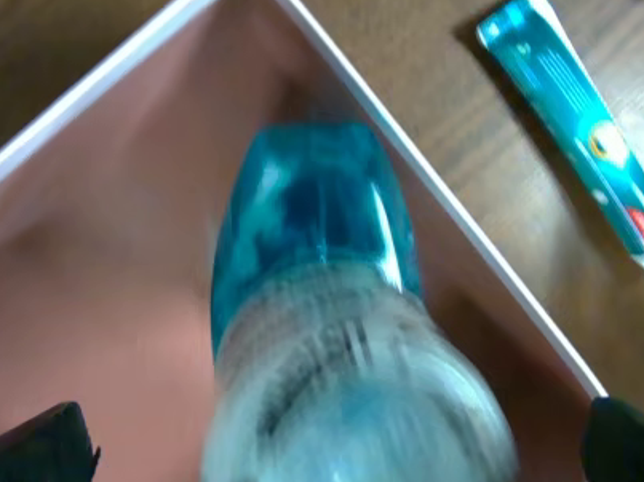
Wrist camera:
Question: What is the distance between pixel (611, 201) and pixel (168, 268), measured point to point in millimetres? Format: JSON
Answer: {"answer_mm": 190}

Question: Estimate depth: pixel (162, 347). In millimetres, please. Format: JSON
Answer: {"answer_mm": 223}

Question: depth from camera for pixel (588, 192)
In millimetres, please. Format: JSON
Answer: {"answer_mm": 231}

